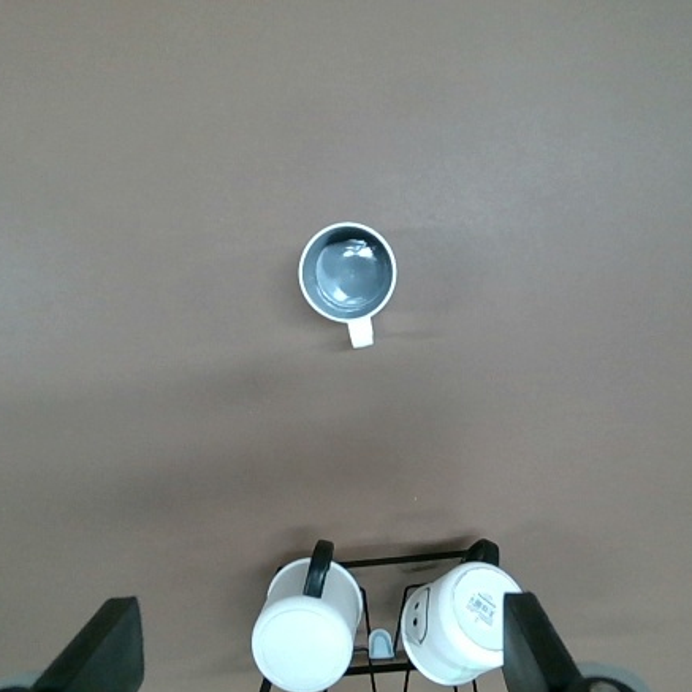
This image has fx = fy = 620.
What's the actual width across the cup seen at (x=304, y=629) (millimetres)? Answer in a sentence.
My estimate is 81 mm.
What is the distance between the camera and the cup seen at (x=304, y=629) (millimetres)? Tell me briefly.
About 522 mm.
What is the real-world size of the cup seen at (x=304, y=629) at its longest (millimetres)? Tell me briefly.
Roughly 124 mm.
